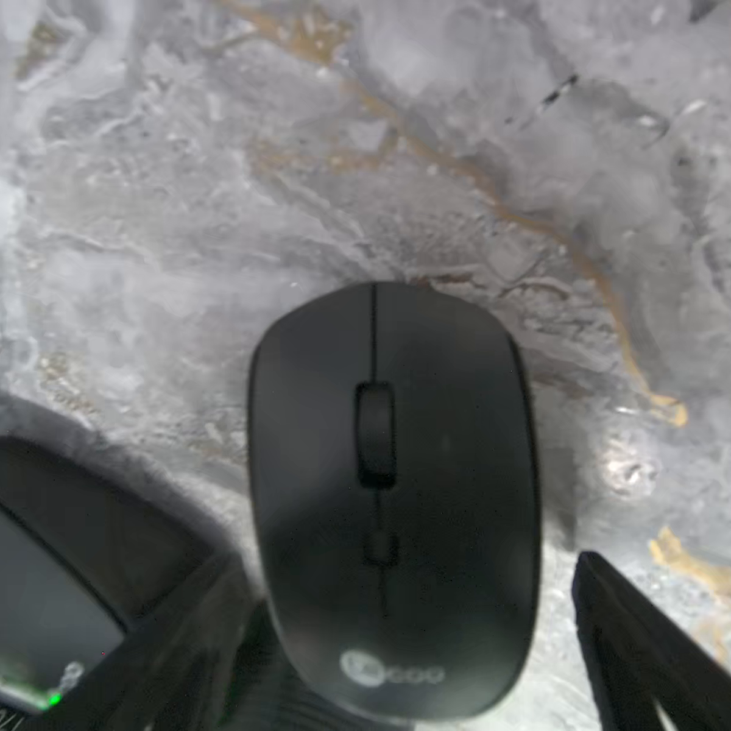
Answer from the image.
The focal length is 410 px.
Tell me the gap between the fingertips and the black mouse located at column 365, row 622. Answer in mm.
Approximately 23 millimeters
